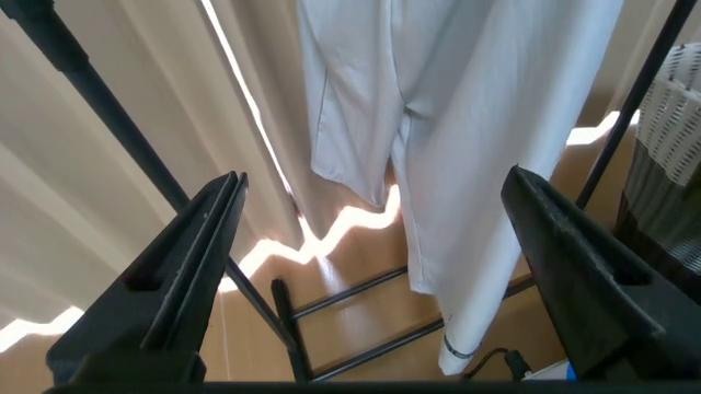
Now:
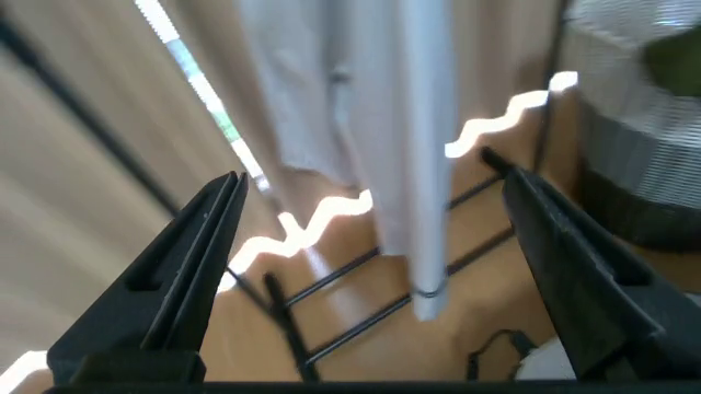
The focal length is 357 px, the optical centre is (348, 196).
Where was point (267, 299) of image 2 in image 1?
[274, 307]
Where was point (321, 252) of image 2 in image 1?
[335, 263]
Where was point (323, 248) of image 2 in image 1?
[337, 259]
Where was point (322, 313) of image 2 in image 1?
[330, 330]
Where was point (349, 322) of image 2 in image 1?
[358, 345]
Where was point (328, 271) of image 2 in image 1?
[341, 285]
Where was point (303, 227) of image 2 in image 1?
[320, 235]
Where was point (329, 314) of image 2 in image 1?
[337, 333]
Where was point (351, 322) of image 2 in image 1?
[359, 345]
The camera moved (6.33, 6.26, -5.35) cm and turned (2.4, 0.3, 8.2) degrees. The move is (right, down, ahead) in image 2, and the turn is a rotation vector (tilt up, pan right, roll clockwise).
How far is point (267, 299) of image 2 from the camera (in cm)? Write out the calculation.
In image 1: (274, 307)
Lens distortion: small
Without the rotation = (274, 307) rotated by (-2.4, -0.3, -8.2) degrees = (289, 333)
Shift in y = 333 - 299 = 34 px
Pixels from centre = 333 - 196 = 137 px
Depth = (focal length · move down - pixels from centre · move ahead) / shift = (357 · 6.26 - 137 · (-5.35)) / 34 = (2234.82 - (-732.95)) / 34 = 2967.77 / 34 = 87.3 cm
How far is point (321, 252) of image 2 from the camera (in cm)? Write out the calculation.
In image 1: (335, 263)
Lens distortion: small
Without the rotation = (335, 263) rotated by (-2.4, -0.3, -8.2) degrees = (344, 280)
Shift in y = 280 - 252 = 28 px
Pixels from centre = 280 - 196 = 84 px
Depth = (focal length · move down - pixels from centre · move ahead) / shift = (357 · 6.26 - 84 · (-5.35)) / 28 = (2234.82 - (-449.4)) / 28 = 2684.22 / 28 = 95.9 cm
